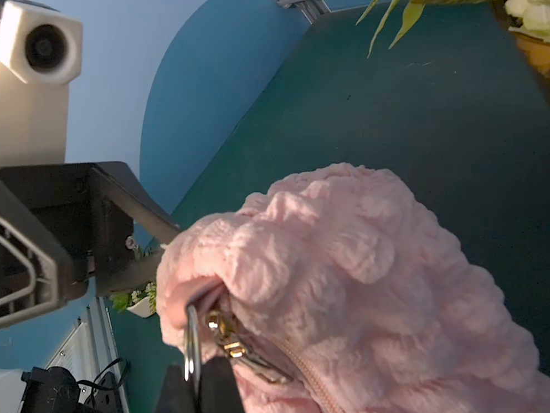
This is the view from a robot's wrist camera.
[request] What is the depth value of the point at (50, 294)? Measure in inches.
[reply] roughly 4.9in
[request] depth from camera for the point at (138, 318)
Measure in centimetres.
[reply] roughly 61.6cm
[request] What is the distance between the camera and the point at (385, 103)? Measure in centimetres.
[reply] roughly 54.7cm
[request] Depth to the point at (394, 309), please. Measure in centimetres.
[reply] roughly 14.8cm
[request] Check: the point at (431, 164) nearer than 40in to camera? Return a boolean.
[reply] true
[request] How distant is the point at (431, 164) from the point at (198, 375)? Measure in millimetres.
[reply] roughly 417mm
